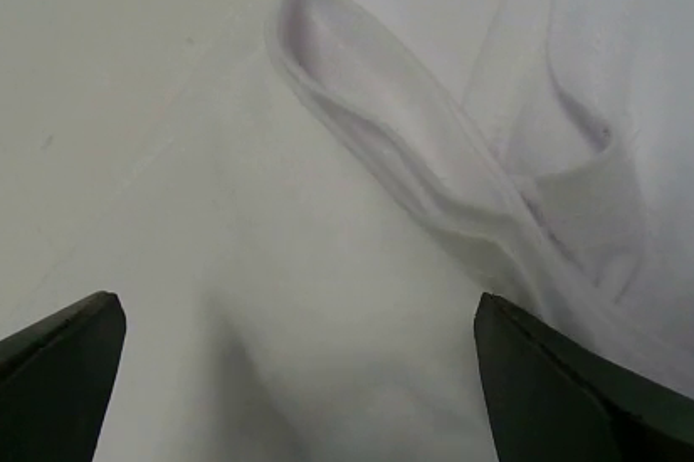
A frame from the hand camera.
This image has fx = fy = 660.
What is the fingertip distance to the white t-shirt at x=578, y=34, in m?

0.094 metres

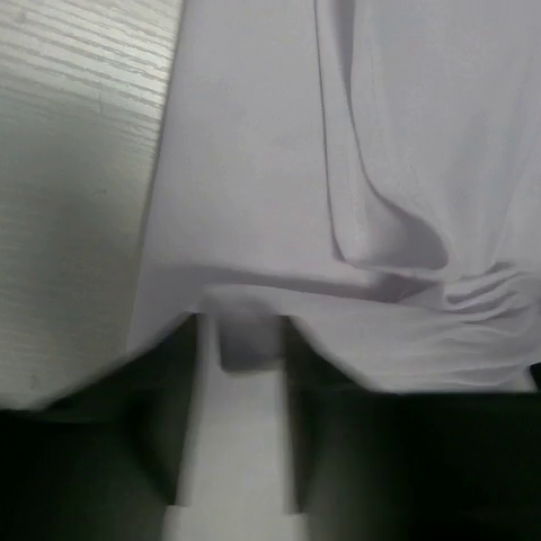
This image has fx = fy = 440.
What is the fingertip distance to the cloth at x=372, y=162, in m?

0.099 metres

